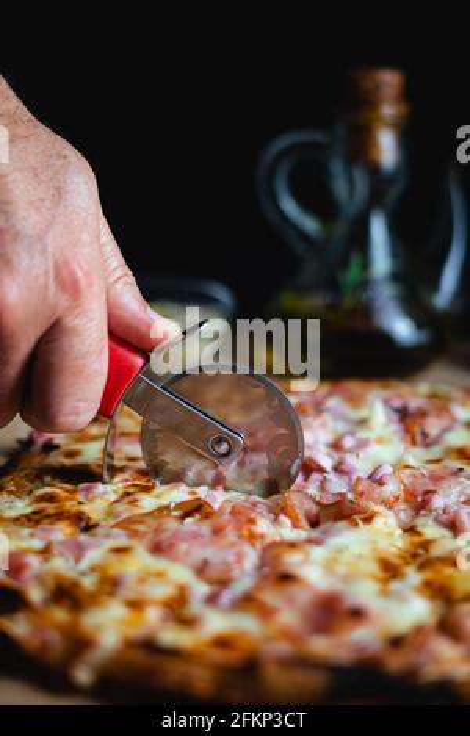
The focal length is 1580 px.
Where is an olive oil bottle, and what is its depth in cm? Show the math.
Position in the image: (359, 241)
Opposite edges: (356, 72), (362, 373)
Span in the image = sqrt((362 - 356)^2 + (373 - 72)^2) = 301 px
Physical span ≈ 16.6 cm
Depth = focal length * physical span / span in the image = 1580 * 16.6 / 301 = 87.1 cm
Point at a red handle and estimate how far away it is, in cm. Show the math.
Position in the image: (119, 373)
Opposite edges: (107, 417), (129, 343)
Span in the image = sqrt((129 - 107)^2 + (417 - 343)^2) = 77 px
Physical span ≈ 3.1 cm
Depth = focal length * physical span / span in the image = 1580 * 3.1 / 77 = 63.6 cm
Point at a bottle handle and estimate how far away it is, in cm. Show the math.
Position in the image: (282, 190)
Opposite edges: (290, 132), (293, 249)
Span in the image = sqrt((293 - 290)^2 + (249 - 132)^2) = 117 px
Physical span ≈ 7.1 cm
Depth = focal length * physical span / span in the image = 1580 * 7.1 / 117 = 95.9 cm
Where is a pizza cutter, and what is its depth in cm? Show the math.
Position in the image: (202, 420)
Opposite edges: (107, 379), (300, 462)
Span in the image = sqrt((300 - 107)^2 + (462 - 379)^2) = 210 px
Physical span ≈ 8.7 cm
Depth = focal length * physical span / span in the image = 1580 * 8.7 / 210 = 65.5 cm
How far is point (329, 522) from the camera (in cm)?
62.6
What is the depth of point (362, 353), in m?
0.86
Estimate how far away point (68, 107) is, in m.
1.06
